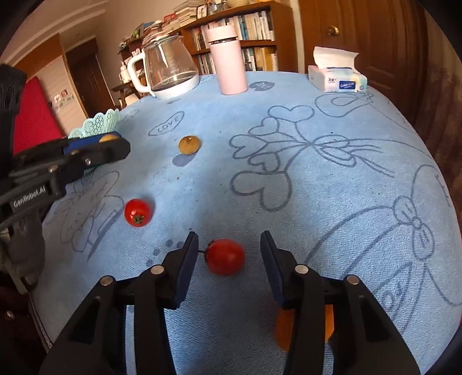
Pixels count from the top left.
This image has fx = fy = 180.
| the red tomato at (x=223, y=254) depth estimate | 11.0 centimeters. |
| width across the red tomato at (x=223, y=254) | 2.7 centimeters. |
